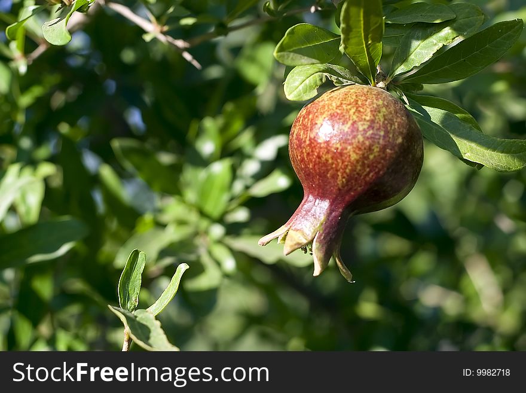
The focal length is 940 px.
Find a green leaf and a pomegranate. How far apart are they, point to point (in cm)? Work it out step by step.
Green leaf: pixel (470, 54), depth ≈ 35.5 cm
Pomegranate: pixel (346, 165), depth ≈ 32.9 cm
Gap in the image plane ≈ 6.5 cm
Depth gap = 35.5 − 32.9 = 2.6 cm
Straight-line distance = √(gap in the image plane² + depth gap²) = √(6.5² + 2.6²) = 7.0 cm
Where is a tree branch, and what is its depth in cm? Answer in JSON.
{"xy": [247, 24], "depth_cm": 43.4}
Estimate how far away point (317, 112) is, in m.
0.334
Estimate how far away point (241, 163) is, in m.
0.550
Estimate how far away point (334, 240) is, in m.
0.344
